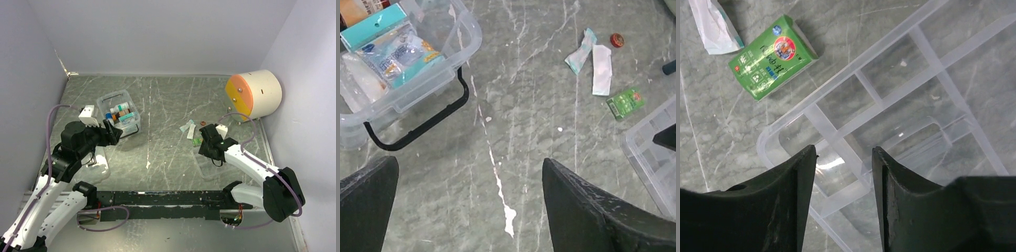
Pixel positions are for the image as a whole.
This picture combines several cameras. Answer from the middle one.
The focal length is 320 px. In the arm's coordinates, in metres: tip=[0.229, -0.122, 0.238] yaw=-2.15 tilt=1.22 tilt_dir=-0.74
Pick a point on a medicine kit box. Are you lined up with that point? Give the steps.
Medicine kit box: at (467, 27)
Spot straight below the gripper: (406, 202)
Offset right in the image ≈ 0.027 m
Offset up in the image ≈ 0.155 m
Image right, in the arm's axes = (cos(yaw), sin(yaw)) = (cos(-2.15), sin(-2.15)) = (-0.547, -0.837)
Image up, in the arm's axes = (-sin(yaw), cos(yaw)) = (0.837, -0.547)
Move = offset right * image right + offset up * image up = 0.027 * (-0.547, -0.837) + 0.155 * (0.837, -0.547) = (0.115, -0.107) m
Goal = tip + move = (0.229, -0.122) + (0.115, -0.107) = (0.344, -0.229) m
Distance to move = sqrt(0.115^2 + (-0.107)^2) = 0.157 m
Lined up (within 0.02 m)? 0.157 >= 0.02, so no
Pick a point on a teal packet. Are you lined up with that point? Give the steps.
Teal packet: at (390, 42)
Spot straight below the gripper: (406, 202)
Offset right in the image ≈ -0.038 m
Offset up in the image ≈ 0.168 m
Image right, in the arm's axes = (cos(yaw), sin(yaw)) = (cos(-2.15), sin(-2.15)) = (-0.547, -0.837)
Image up, in the arm's axes = (-sin(yaw), cos(yaw)) = (0.837, -0.547)
Move = offset right * image right + offset up * image up = -0.038 * (-0.547, -0.837) + 0.168 * (0.837, -0.547) = (0.161, -0.060) m
Goal = tip + move = (0.229, -0.122) + (0.161, -0.060) = (0.390, -0.182) m
Distance to move = sqrt(0.161^2 + (-0.060)^2) = 0.172 m
Lined up (within 0.02 m)? 0.172 >= 0.02, so no
